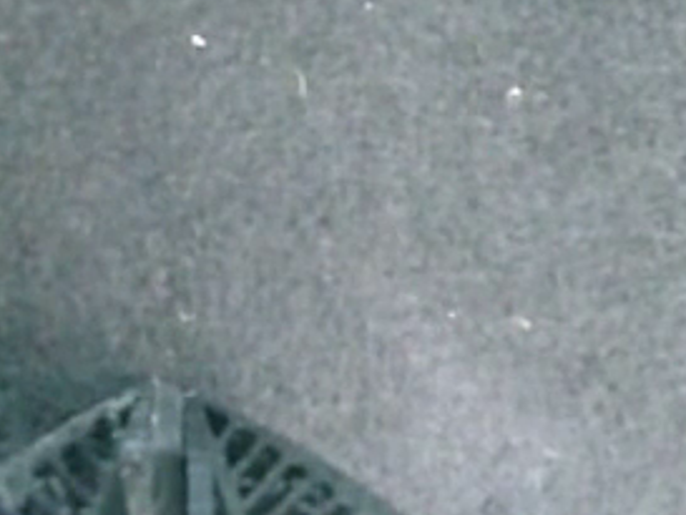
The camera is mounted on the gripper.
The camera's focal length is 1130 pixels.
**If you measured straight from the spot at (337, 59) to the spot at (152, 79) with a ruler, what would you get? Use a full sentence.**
Measured in 3D, the distance from the spot at (337, 59) to the spot at (152, 79) is 24 millimeters.

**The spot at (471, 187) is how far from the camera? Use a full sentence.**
In camera coordinates, the spot at (471, 187) has a depth of 148 millimeters.

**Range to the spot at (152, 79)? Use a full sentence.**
Relative to the camera, the spot at (152, 79) sits at a depth of 139 millimeters.

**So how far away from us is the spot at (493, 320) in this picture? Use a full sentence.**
The camera is separated from the spot at (493, 320) by 148 millimeters.

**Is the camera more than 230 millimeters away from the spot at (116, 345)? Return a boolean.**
False

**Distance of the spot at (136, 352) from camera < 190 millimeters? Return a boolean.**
True

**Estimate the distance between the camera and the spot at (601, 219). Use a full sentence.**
The z-distance from the camera to the spot at (601, 219) is 152 millimeters.

